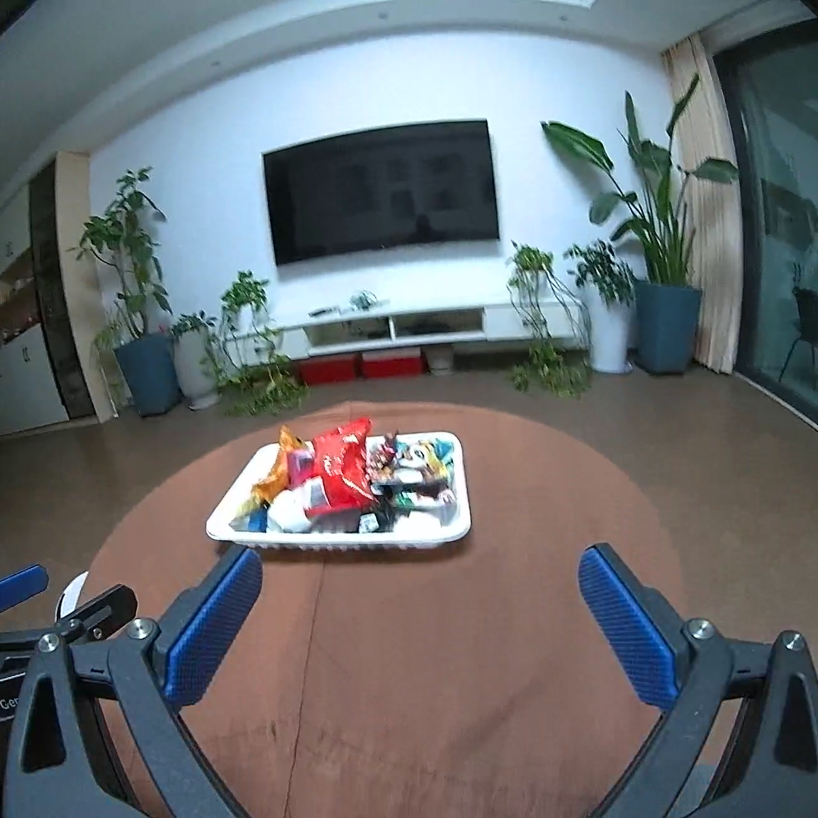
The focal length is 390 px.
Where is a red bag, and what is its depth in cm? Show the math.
Position in the image: (339, 452)
Endpoints: (313, 464), (365, 462)
Apparent size = √((365 − 313)² + (464 − 462)²) = 52 px
True size ≈ 5.3 cm
Depth = focal length × true size ÷ apparent size = 390 × 5.3 ÷ 52 = 39.8 cm
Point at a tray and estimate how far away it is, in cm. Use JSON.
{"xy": [216, 526], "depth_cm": 35.8}
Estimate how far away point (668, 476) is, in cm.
113.9
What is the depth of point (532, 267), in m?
1.755
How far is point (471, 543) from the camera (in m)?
0.348
